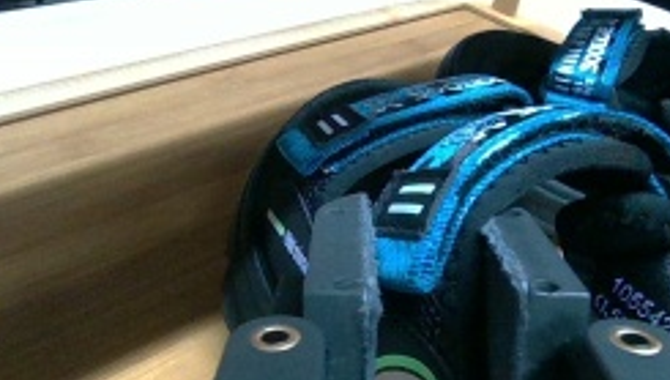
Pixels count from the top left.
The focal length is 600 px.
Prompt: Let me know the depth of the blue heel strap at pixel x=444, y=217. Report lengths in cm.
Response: About 9.1 centimetres from the camera.

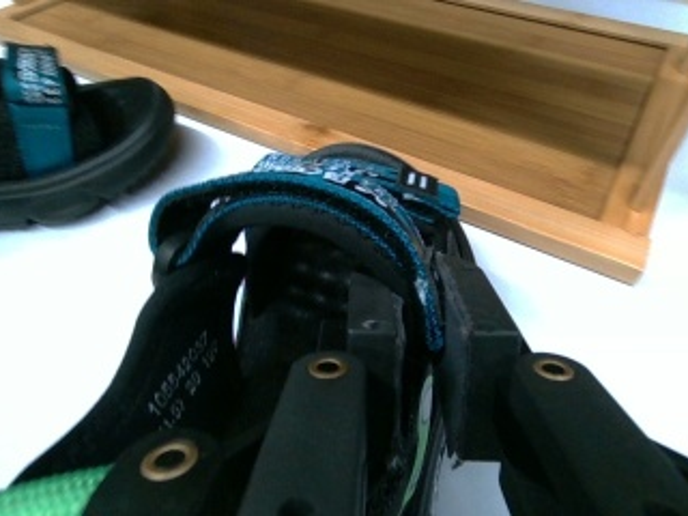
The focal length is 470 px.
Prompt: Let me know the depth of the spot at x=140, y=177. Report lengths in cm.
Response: About 22.5 centimetres from the camera.

